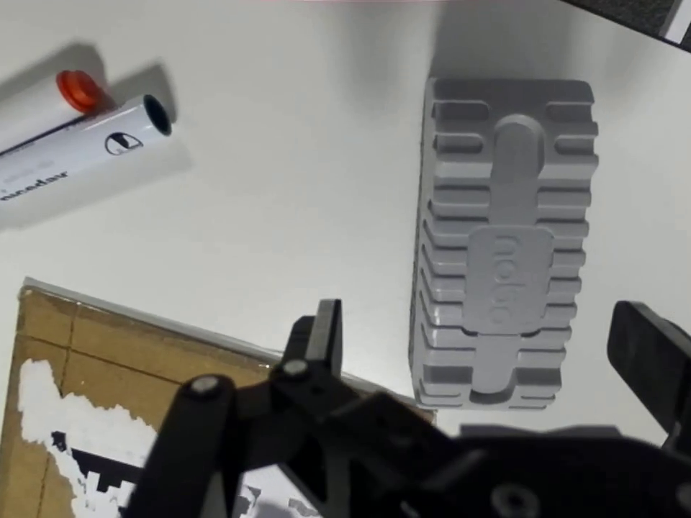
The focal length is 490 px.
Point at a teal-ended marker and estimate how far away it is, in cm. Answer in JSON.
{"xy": [64, 154], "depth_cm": 19.9}
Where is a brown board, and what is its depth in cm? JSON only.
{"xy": [136, 352], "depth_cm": 24.4}
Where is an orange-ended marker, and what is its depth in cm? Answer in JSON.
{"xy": [6, 125], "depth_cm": 19.8}
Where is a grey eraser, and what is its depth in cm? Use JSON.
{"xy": [502, 245], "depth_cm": 17.0}
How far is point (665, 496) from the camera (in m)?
0.074
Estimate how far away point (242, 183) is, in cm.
21.9
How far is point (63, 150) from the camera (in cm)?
19.8
